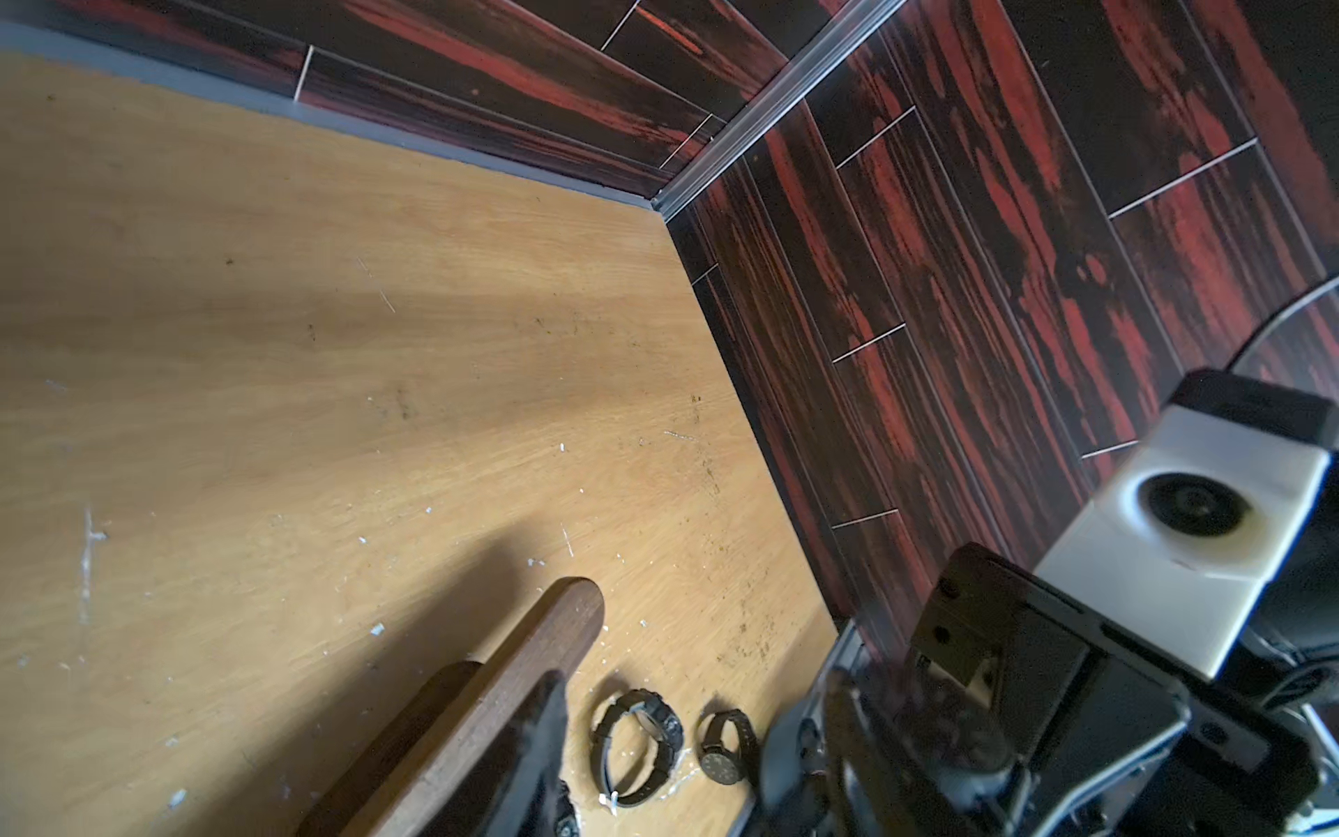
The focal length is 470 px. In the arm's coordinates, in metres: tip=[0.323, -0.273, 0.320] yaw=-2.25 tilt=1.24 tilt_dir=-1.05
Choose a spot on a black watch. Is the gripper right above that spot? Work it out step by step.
Black watch: pixel (727, 765)
Where the gripper would land: (300, 746)
Gap right in the picture ≈ 0.343 m
Gap up in the picture ≈ -0.006 m
Picture right, in the arm's axes = (cos(yaw), sin(yaw)) = (cos(-2.25), sin(-2.25)) = (-0.628, -0.778)
Picture up, in the arm's axes = (-sin(yaw), cos(yaw)) = (0.778, -0.628)
Move = gap right × picture right + gap up × picture up = 0.343 × (-0.628, -0.778) + (-0.006) × (0.778, -0.628) = (-0.220, -0.263) m
Target = tip + move = (0.323, -0.273) + (-0.220, -0.263) = (0.103, -0.536) m
Distance to move = √((-0.220)² + (-0.263)²) = 0.343 m
Lined up (within 0.02 m)? 0.343 ≥ 0.02, so no
